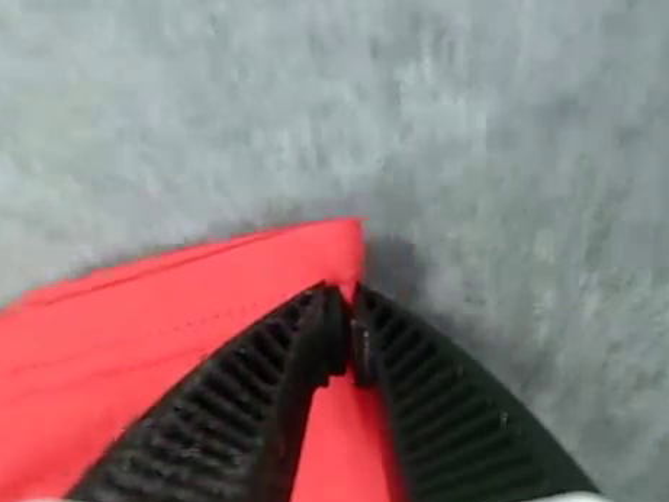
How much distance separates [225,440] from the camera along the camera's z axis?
9.4cm

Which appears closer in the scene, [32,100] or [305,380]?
[305,380]

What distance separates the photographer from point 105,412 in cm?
13.8

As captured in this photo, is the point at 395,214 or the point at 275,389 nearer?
the point at 275,389

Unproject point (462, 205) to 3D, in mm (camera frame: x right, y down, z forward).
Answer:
(25, -9, 128)

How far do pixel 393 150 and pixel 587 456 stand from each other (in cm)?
7.1

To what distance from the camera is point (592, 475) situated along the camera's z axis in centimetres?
12.9

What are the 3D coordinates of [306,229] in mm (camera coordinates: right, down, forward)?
(-5, -4, 131)

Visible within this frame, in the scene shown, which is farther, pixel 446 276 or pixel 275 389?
pixel 446 276

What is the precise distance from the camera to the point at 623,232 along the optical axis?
0.407ft

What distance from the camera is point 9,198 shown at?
0.468 ft

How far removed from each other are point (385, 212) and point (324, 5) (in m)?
0.043

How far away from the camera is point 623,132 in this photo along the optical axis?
0.122 m

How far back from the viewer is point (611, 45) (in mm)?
121

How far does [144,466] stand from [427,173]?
0.073m

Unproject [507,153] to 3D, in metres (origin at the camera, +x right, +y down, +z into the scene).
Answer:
(0.033, -0.019, 0.126)

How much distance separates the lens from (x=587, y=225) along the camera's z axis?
12.5 centimetres

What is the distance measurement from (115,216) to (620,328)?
10.4 cm

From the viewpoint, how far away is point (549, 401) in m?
0.128

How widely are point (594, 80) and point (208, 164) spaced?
3.04 inches
